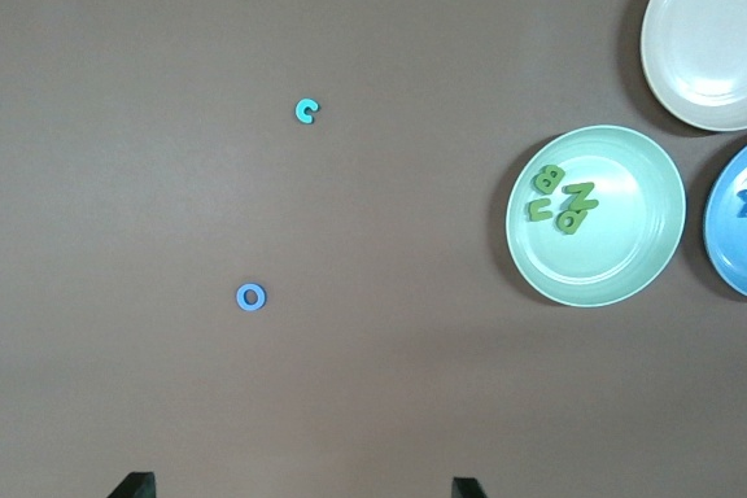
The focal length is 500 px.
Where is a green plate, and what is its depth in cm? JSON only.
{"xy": [595, 215], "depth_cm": 57.1}
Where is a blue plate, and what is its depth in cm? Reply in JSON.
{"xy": [725, 218], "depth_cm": 56.6}
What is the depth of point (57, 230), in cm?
58.2
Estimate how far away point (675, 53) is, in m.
0.54
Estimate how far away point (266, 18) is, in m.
0.54
